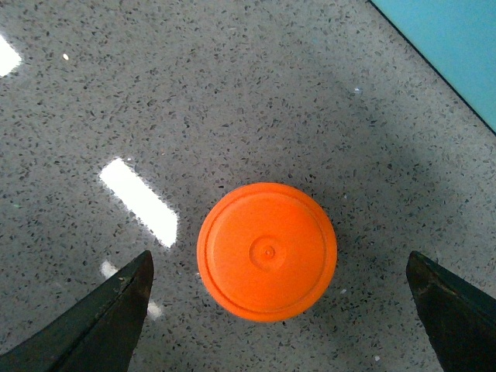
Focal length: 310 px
Prompt: Can you tell me how I should move the hand, sideways, vertically and forward or back, to get to the orange cylinder at (267, 251), in cm?
Response: I'd say 0.2 centimetres left, 0.4 centimetres up and 0.0 centimetres back.

